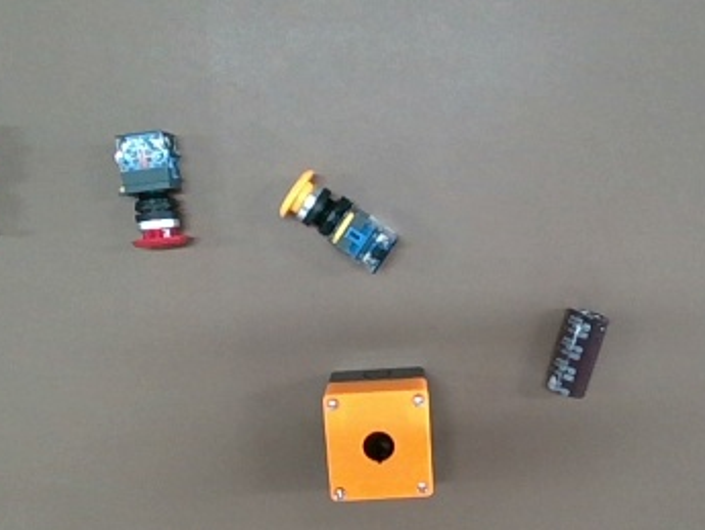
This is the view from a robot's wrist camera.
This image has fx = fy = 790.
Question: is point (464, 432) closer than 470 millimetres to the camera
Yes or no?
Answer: No.

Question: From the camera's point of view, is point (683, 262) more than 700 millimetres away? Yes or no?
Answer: No.

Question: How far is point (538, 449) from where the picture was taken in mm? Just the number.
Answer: 597

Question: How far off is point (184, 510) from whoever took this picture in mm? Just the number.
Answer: 620

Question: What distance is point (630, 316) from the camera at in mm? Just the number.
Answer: 578

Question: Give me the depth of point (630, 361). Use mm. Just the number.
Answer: 583

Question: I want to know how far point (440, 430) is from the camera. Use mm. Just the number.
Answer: 599

